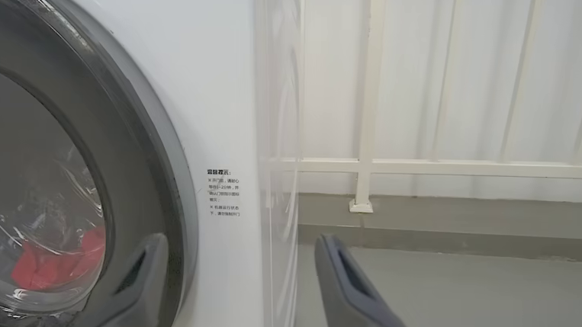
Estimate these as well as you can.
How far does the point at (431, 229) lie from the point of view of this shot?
Around 119.6 cm.
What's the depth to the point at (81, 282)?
Around 41.9 cm.
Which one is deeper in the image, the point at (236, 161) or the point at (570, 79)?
The point at (570, 79).
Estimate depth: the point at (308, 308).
Around 90.9 cm.
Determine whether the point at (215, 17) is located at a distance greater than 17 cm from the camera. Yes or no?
Yes.
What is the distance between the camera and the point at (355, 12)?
Around 130.9 cm.
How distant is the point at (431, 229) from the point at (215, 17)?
Around 106.5 cm.
